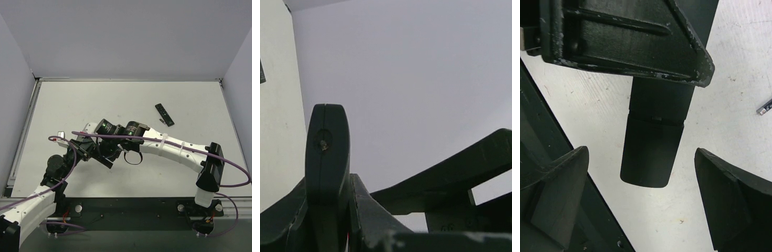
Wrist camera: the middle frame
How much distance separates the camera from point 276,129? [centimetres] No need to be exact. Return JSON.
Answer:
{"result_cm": 57}
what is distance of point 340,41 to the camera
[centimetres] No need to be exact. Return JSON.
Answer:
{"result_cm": 91}
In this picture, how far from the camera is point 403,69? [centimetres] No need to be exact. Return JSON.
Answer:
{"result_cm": 90}
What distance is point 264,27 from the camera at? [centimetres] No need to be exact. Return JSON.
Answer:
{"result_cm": 61}
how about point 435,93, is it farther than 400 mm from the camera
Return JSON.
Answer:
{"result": true}
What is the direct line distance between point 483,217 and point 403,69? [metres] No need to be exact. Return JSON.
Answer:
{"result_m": 0.74}
